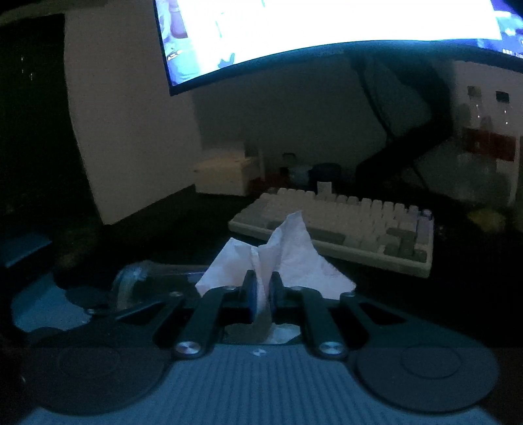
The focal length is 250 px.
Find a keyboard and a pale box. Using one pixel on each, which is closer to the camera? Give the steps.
Keyboard: pixel (343, 229), depth ≈ 31.5 cm
Pale box: pixel (226, 174), depth ≈ 52.5 cm
Comparison: 31.5 < 52.5
Closer to the camera: keyboard
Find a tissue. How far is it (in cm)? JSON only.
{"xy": [294, 251], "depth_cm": 14.8}
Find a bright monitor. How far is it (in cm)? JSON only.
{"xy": [327, 25], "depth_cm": 20.7}
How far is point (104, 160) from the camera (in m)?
0.952
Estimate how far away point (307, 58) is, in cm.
24.3
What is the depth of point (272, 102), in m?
0.559
